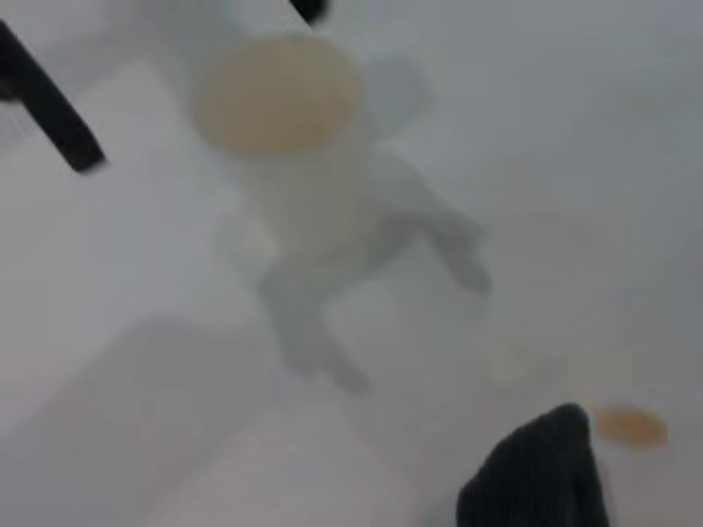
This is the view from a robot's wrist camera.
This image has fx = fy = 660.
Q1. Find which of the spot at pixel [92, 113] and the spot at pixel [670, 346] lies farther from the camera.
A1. spot at pixel [92, 113]

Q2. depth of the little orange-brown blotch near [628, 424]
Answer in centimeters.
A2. 26.6

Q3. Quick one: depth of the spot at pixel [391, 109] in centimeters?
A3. 37.4

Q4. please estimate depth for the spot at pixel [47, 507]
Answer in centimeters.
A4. 27.1

